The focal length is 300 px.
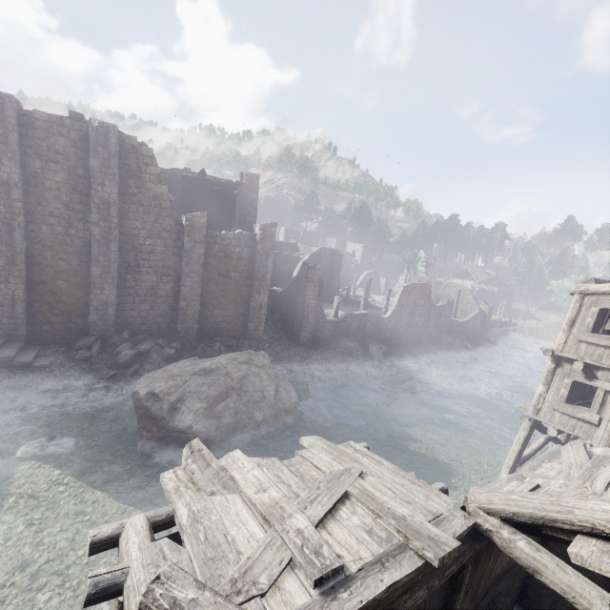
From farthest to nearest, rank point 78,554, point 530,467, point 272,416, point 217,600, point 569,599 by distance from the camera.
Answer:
point 272,416 → point 78,554 → point 530,467 → point 569,599 → point 217,600

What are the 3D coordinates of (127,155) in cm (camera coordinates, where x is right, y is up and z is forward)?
(-1034, 868, 1775)

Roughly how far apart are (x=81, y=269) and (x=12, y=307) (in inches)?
150

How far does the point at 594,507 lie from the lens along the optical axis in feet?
12.8

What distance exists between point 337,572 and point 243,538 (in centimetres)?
130

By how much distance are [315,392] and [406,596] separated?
17.6 meters

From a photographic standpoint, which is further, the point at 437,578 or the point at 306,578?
the point at 437,578

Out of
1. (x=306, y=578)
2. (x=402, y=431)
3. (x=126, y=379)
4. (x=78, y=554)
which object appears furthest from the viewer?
(x=402, y=431)

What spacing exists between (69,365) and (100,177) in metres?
10.7

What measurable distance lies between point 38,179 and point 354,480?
826 inches

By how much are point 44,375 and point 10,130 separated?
12.4 m

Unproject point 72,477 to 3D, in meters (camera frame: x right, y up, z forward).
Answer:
(-8.50, -6.30, 11.17)

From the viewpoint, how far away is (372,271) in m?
55.9

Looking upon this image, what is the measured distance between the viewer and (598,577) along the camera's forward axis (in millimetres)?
7277

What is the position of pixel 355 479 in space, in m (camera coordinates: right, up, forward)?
(0.89, -3.10, 5.41)

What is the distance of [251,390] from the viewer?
15938 mm

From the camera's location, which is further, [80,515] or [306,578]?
[80,515]

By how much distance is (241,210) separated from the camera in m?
25.9

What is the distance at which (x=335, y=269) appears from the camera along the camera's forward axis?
127ft

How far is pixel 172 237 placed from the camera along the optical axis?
19906 mm

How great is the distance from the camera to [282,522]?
4234 millimetres

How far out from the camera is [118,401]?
51.9ft
